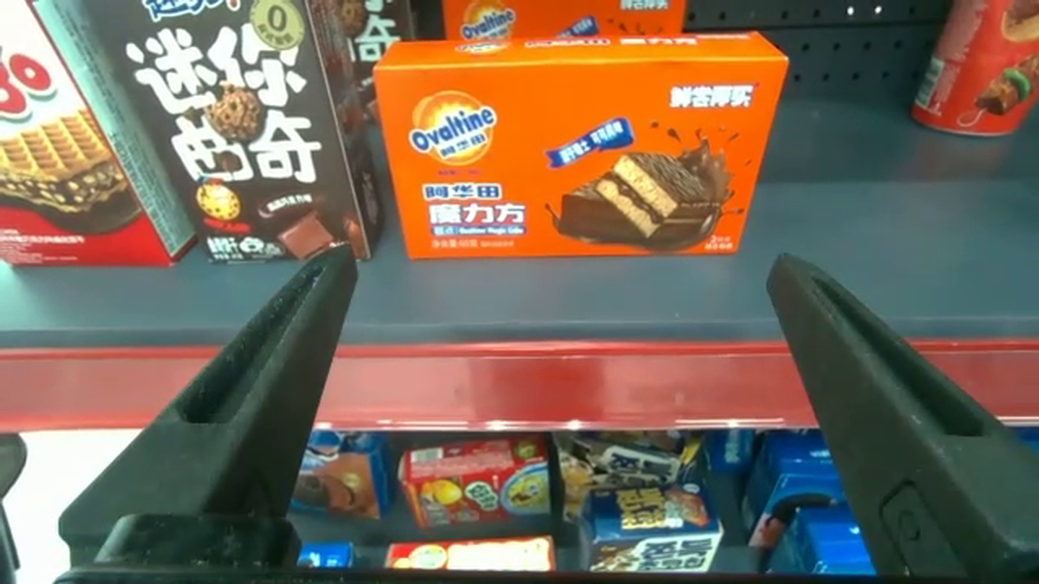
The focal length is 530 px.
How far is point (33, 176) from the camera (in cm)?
25.3
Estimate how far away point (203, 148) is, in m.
0.247
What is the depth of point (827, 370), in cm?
10.0
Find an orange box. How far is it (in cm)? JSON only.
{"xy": [575, 145], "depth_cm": 24.3}
